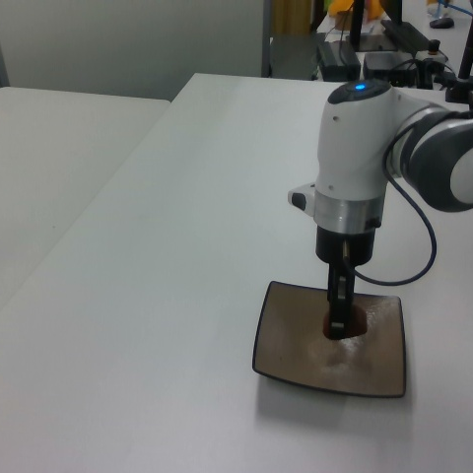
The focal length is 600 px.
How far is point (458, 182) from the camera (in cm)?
65.2
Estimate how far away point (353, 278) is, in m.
0.825
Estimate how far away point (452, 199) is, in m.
0.667
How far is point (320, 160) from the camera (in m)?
0.758
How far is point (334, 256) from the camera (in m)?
0.798
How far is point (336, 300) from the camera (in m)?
0.793
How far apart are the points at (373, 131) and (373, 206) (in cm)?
10.0
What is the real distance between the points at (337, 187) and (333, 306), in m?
0.165
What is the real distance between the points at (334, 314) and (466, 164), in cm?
27.8
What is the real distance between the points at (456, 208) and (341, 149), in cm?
14.5
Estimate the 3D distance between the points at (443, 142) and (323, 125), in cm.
13.9
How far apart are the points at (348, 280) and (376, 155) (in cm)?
17.8
